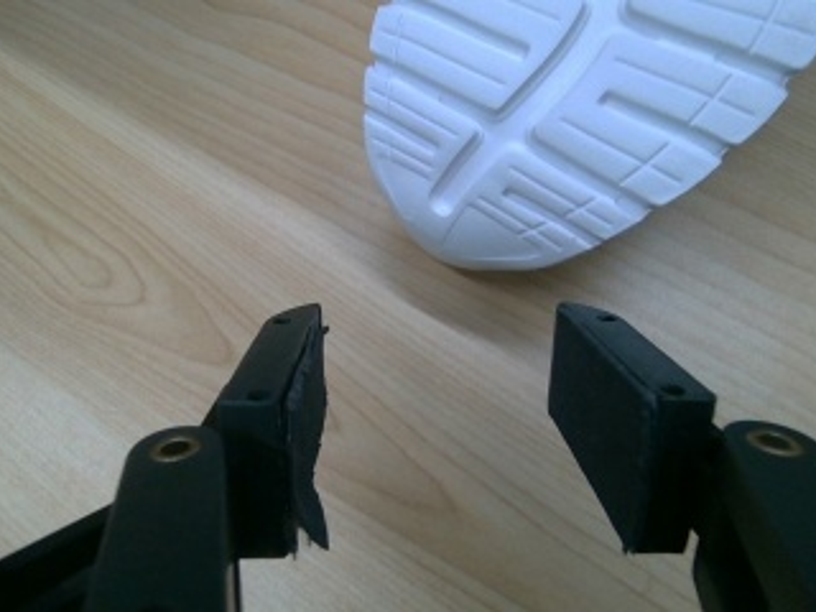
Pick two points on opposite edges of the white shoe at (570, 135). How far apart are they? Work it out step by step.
Actual size ≈ 9.1 cm
Edges: (365, 135), (750, 135)
Size in the image = 750 - 365 = 385 px
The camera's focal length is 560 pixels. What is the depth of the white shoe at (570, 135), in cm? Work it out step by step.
Distance = focal length * actual size / size in the image = 560 * 9.1 / 385 = 13.2 cm
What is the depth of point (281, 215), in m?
0.185
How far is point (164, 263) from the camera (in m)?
0.181
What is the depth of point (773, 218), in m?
0.177
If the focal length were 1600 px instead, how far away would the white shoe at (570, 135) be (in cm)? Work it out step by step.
Distance = focal length * actual size / size in the image = 1600 * 9.1 / 385 = 37.8 cm
